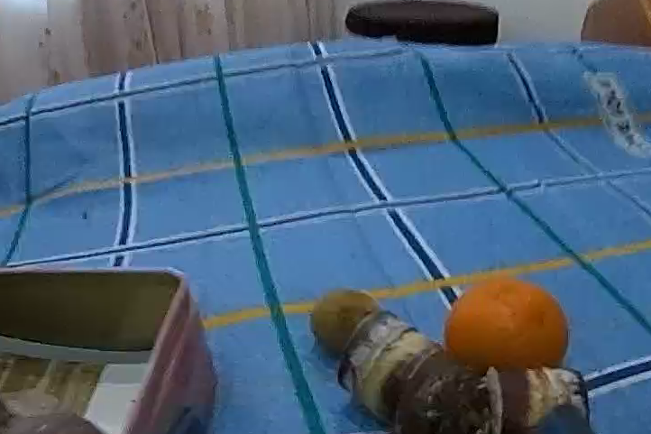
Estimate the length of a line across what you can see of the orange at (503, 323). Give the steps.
Real size ≈ 4.6 cm
Opposite edges: (445, 323), (566, 323)
Size in pixels = 566 − 445 = 121 px
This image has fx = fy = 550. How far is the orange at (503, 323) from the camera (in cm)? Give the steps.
Distance from the camera = focal length × real size ÷ size in pixels = 550 × 4.6 ÷ 121 = 20.9 cm
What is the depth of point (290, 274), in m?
0.27
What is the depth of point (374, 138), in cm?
38.4
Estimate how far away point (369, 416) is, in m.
0.20
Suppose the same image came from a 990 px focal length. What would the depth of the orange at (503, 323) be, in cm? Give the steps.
Distance from the camera = focal length × real size ÷ size in pixels = 990 × 4.6 ÷ 121 = 37.6 cm
